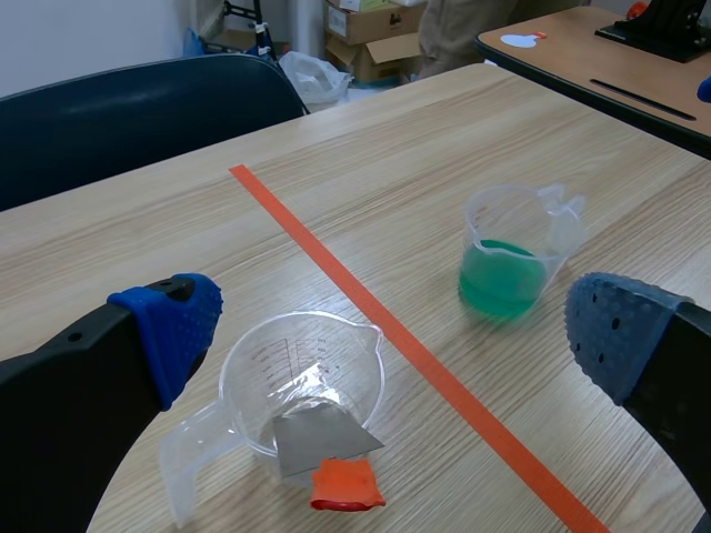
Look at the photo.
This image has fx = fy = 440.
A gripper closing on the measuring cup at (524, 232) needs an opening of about 3.3 inches.
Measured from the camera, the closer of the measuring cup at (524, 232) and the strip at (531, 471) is the strip.
